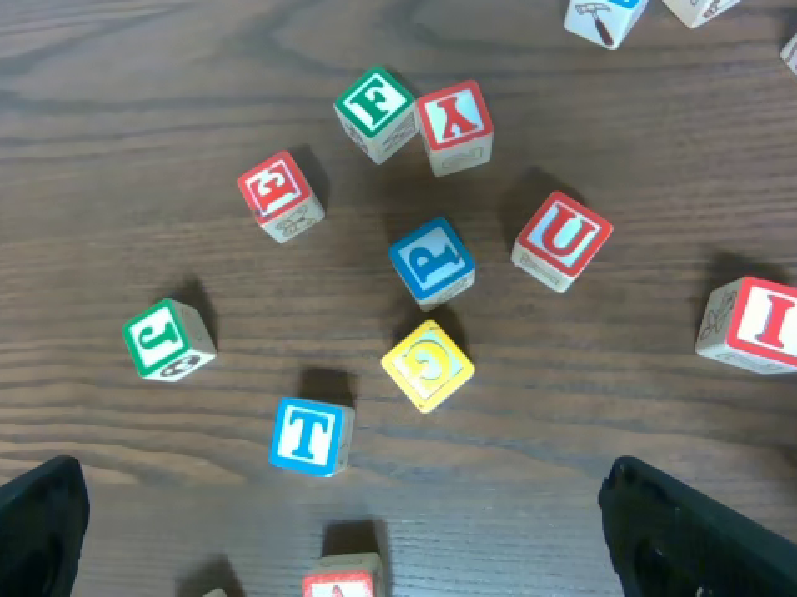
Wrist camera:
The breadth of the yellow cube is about 2.9 centimetres.
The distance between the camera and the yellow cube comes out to 23.3 centimetres.
